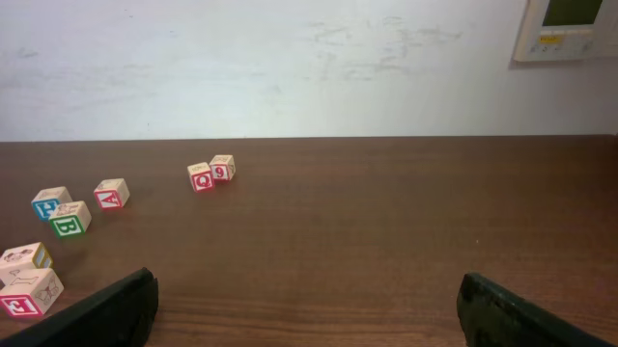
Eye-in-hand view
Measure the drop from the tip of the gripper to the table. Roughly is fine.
17 cm.
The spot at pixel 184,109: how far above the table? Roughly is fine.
6 cm.
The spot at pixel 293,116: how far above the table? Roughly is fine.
4 cm.
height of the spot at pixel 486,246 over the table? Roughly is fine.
0 cm.
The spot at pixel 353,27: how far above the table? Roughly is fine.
20 cm.
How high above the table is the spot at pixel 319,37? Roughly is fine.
19 cm.
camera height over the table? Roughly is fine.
25 cm.
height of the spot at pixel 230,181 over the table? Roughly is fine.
0 cm.
